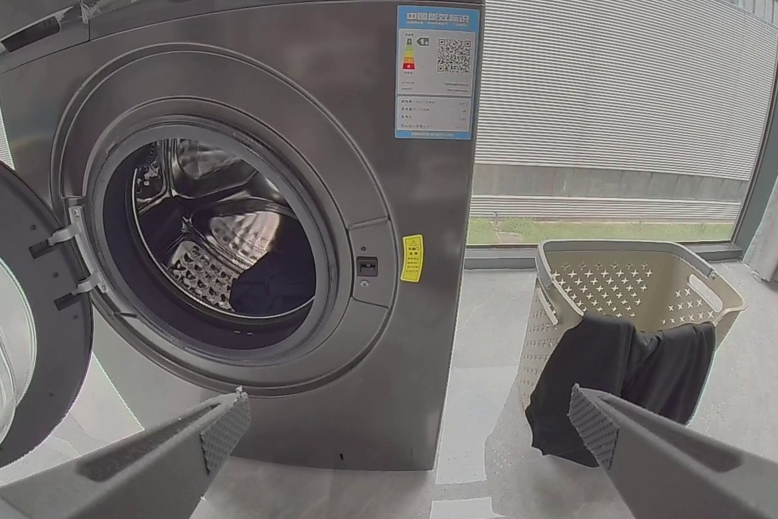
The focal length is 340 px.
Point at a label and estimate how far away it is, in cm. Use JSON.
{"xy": [437, 70], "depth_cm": 26.8}
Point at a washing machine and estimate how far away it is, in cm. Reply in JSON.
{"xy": [365, 337], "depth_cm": 40.2}
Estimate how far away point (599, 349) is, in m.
0.435
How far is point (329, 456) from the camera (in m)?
0.524
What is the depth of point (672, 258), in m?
0.644
